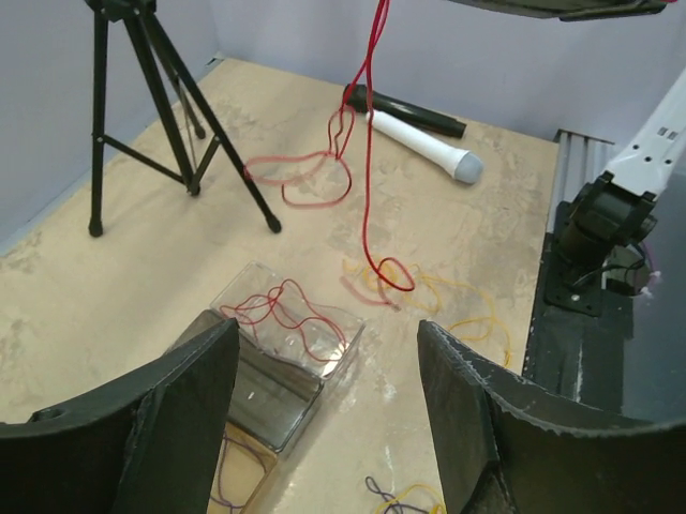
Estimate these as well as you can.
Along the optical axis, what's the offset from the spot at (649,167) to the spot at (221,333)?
Estimated -32.4 centimetres.
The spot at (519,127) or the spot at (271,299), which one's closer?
The spot at (271,299) is nearer the lens.
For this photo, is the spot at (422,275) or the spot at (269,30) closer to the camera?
the spot at (422,275)
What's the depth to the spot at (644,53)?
Roughly 63.2 centimetres from the viewpoint.
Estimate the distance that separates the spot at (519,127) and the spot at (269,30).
It's about 53.6 centimetres.
